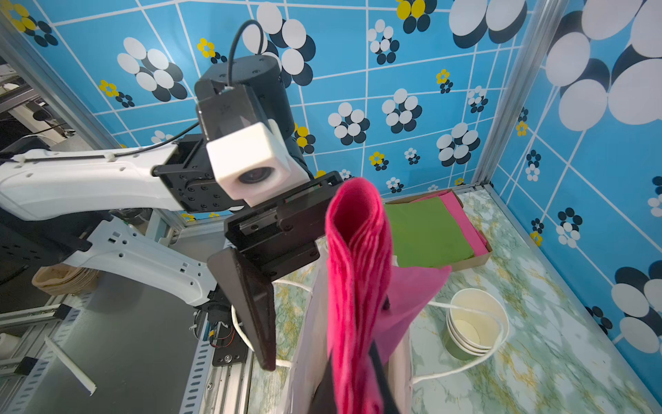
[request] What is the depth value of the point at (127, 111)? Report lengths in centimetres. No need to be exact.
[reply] 55 cm
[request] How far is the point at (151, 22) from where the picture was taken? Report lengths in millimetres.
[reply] 447 mm
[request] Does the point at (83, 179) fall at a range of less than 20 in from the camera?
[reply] yes
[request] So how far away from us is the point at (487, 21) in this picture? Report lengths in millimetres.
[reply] 504 mm
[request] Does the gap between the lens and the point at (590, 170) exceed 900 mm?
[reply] no
